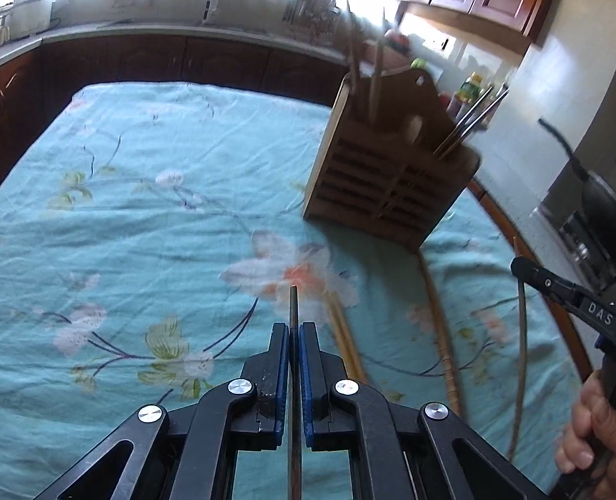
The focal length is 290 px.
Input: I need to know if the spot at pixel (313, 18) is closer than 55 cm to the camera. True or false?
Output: False.
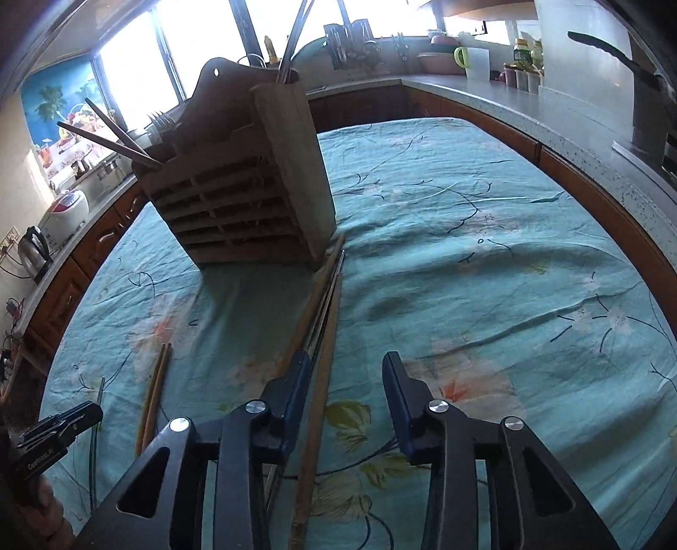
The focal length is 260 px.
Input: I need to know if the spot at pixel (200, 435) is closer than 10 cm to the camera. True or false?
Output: True.
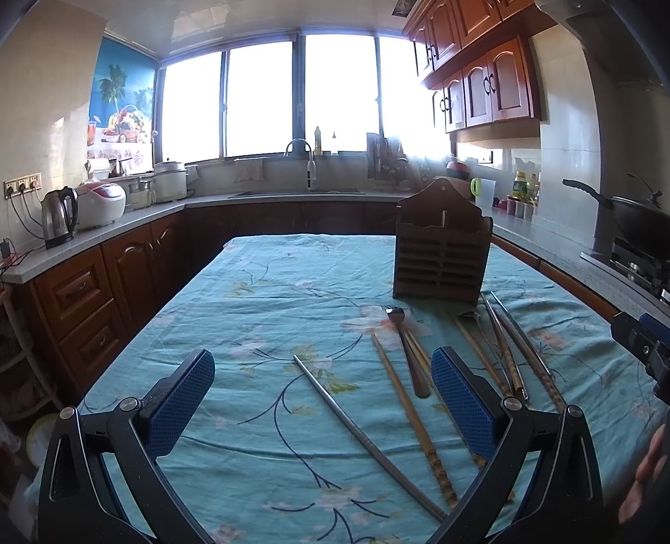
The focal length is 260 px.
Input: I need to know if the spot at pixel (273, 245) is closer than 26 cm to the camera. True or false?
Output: False.
